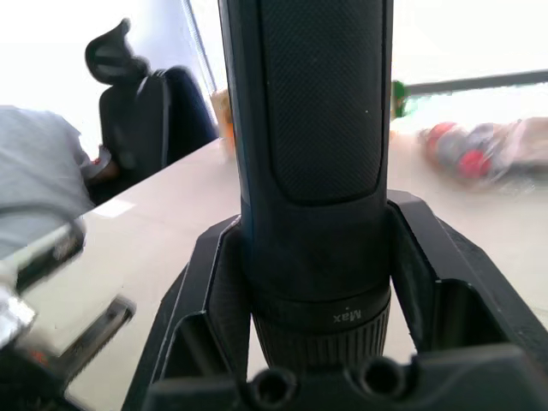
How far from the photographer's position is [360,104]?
63mm

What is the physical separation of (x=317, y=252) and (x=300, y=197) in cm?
1.3

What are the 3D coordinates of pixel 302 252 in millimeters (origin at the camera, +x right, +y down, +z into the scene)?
(6, 10, 71)

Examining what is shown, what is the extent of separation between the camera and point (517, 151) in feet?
1.251

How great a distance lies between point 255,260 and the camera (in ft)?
0.251

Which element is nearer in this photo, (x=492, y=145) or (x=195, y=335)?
(x=195, y=335)

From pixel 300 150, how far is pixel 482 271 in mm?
40

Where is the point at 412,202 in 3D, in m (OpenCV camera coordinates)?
(0.032, 0.000, 0.079)

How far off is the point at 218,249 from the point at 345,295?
0.030 metres

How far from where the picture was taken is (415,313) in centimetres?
6.5

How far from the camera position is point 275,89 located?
0.061m

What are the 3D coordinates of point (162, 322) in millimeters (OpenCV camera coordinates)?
(-21, 22, 61)

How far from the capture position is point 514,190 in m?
0.371

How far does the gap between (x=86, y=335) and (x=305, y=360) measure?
12.3 cm

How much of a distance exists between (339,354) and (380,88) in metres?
0.062

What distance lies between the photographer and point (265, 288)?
78 mm

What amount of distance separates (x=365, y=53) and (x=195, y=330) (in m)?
0.059

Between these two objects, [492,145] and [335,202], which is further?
[492,145]

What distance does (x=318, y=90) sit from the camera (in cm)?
6.1

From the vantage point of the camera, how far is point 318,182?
0.216 ft
